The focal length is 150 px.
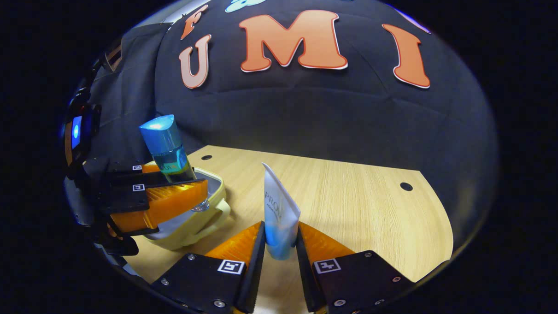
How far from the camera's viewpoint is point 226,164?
22.90 inches

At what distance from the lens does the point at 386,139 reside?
1.361 feet

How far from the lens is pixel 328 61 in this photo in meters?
0.334

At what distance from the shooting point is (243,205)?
374 mm

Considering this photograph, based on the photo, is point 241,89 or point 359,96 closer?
point 359,96

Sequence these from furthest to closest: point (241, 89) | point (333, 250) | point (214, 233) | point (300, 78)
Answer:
1. point (241, 89)
2. point (300, 78)
3. point (214, 233)
4. point (333, 250)

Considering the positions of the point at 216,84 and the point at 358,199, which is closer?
the point at 358,199

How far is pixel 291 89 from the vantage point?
437 mm

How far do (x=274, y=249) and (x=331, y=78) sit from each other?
0.474m

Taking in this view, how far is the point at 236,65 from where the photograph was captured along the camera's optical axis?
43.9cm

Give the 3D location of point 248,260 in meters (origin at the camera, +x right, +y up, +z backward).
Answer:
(-0.020, -0.076, -0.073)

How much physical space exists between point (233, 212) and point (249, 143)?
0.382 m

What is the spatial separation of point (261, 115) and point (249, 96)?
96mm

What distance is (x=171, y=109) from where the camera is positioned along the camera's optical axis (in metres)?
0.694

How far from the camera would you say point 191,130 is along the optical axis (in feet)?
2.410

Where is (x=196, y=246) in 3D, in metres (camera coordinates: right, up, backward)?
(-0.185, -0.229, -0.236)

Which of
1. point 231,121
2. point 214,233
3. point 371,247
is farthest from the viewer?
point 231,121

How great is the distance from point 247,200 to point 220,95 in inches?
18.93

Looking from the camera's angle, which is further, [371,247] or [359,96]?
[359,96]

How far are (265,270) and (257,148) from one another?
0.541m

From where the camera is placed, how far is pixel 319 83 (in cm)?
39.4

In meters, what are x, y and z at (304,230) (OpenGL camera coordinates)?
(0.023, -0.075, -0.118)

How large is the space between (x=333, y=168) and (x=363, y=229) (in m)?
0.285
